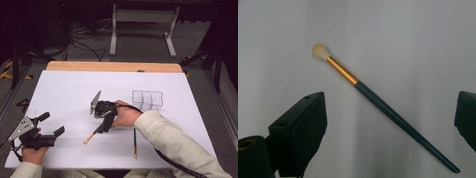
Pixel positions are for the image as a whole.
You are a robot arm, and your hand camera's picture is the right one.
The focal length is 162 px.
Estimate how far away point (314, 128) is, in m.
0.080
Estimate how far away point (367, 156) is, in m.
0.137
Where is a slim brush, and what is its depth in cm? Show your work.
Pixel: (383, 106)
Edges: (313, 46), (458, 167)
Span in the image = √((458 − 313)² + (167 − 46)²) = 189 px
Physical span ≈ 16.3 cm
Depth = focal length × physical span ÷ span in the image = 162 × 16.3 ÷ 189 = 14.0 cm
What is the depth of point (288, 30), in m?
0.158
